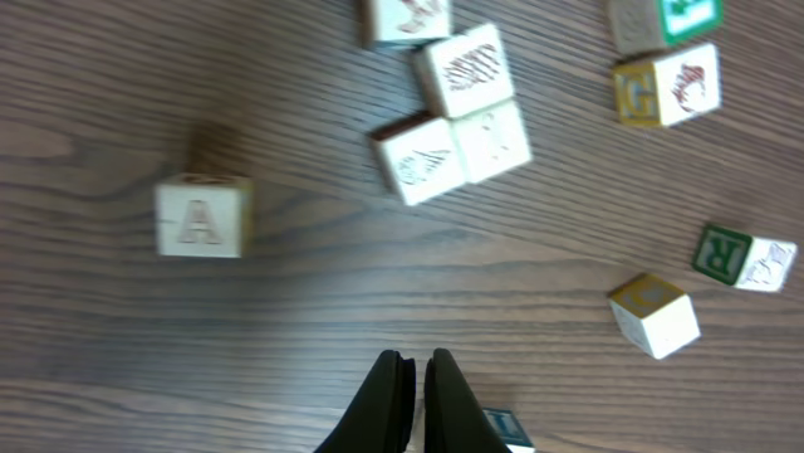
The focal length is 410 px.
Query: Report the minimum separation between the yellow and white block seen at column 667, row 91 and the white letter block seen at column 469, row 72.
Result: ~2.6 inches
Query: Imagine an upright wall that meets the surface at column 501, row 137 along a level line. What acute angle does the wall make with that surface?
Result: ~89 deg
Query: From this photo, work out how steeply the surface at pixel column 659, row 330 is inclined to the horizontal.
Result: ~0 deg
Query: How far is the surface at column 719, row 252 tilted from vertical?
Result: ~1 deg
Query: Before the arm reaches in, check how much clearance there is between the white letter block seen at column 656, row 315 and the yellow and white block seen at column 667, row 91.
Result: ~3.6 inches
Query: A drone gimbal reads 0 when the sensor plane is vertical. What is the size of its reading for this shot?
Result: ~71 deg
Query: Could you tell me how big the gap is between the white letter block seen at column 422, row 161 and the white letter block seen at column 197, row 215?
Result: ~2.3 inches
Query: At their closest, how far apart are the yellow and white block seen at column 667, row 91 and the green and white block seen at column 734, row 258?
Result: ~3.1 inches
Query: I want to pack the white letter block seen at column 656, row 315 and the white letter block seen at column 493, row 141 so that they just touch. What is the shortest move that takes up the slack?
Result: ~4.5 inches
